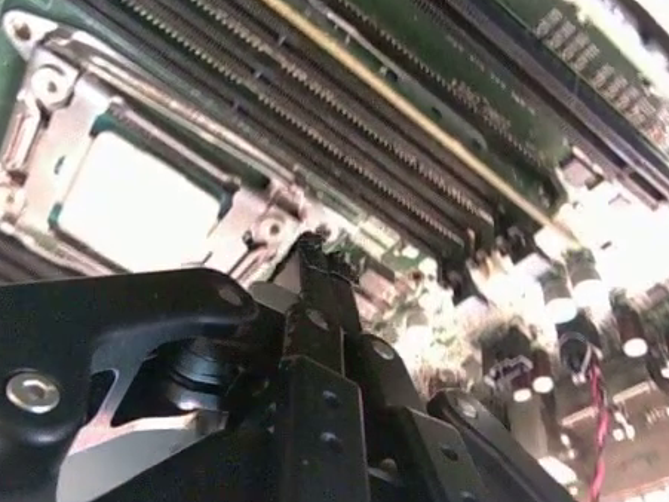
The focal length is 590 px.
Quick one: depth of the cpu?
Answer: 6.6 inches
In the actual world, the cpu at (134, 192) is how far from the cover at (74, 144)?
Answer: 0.8 inches
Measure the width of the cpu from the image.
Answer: 1.7 inches
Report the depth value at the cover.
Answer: 6.3 inches
